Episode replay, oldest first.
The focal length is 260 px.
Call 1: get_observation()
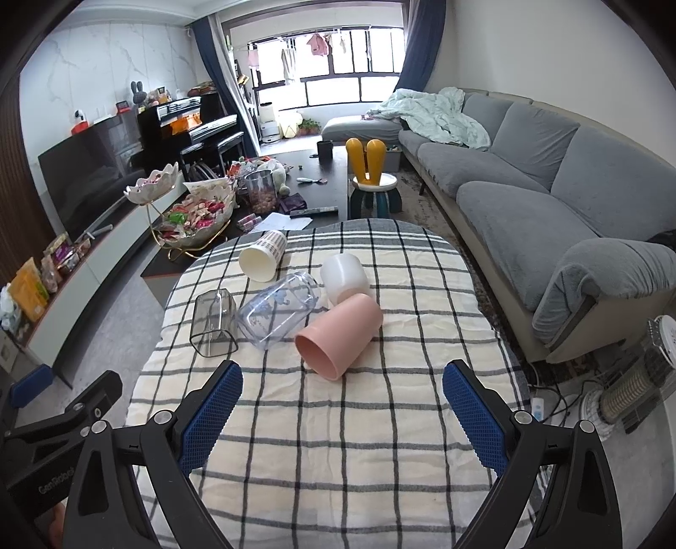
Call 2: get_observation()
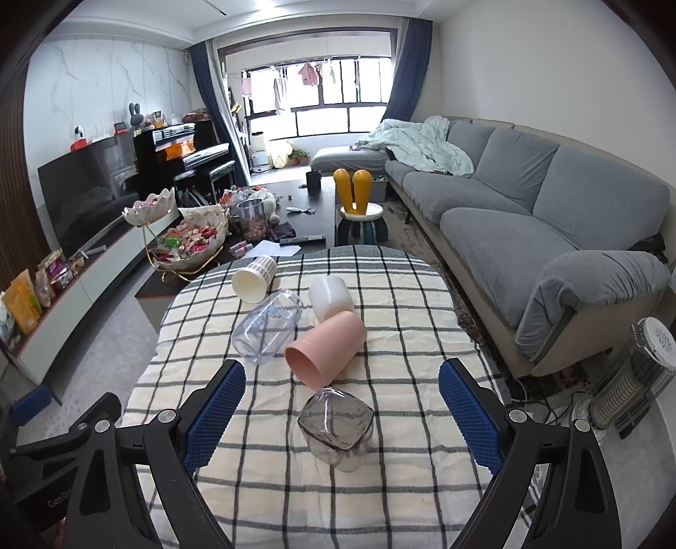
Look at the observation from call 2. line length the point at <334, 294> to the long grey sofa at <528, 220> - 114 centimetres
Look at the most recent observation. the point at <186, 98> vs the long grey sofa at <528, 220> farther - The point at <186, 98>
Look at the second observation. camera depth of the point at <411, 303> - 46 centimetres
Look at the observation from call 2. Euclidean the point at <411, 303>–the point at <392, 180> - 194 centimetres
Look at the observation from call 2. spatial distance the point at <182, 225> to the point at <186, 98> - 311 centimetres
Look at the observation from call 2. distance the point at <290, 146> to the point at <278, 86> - 121 centimetres
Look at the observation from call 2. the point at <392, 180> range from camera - 211 centimetres
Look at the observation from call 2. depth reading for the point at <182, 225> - 81 centimetres
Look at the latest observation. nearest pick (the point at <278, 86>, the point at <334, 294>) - The point at <334, 294>
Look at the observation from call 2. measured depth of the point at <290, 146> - 417 centimetres
